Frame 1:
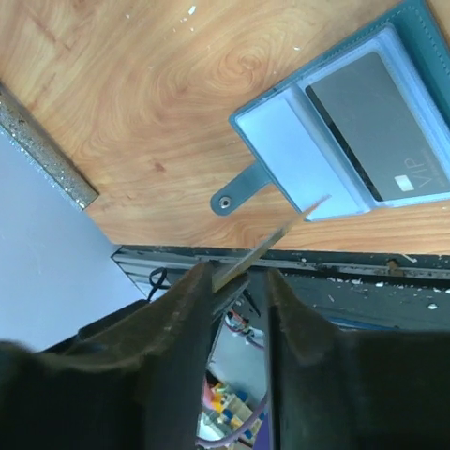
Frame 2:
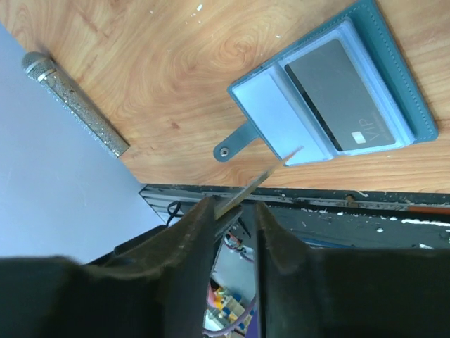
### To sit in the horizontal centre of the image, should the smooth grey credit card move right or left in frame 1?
left

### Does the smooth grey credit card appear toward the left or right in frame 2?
right

